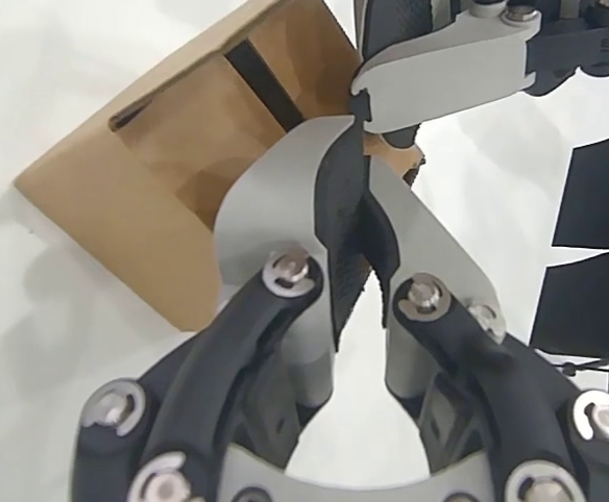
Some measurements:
Query: Which is the more distant of point column 568, row 242 and point column 432, row 364? Format: JSON
Result: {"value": "point column 568, row 242"}
Query: Compute the depth of point column 144, row 447 in camera coordinates. I need it in centimetres. Format: JSON
Result: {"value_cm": 7.6}
Query: What is the distance between point column 568, row 242 and point column 273, row 226, measured point to point (centimetres)? Format: JSON
Result: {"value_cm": 82.6}
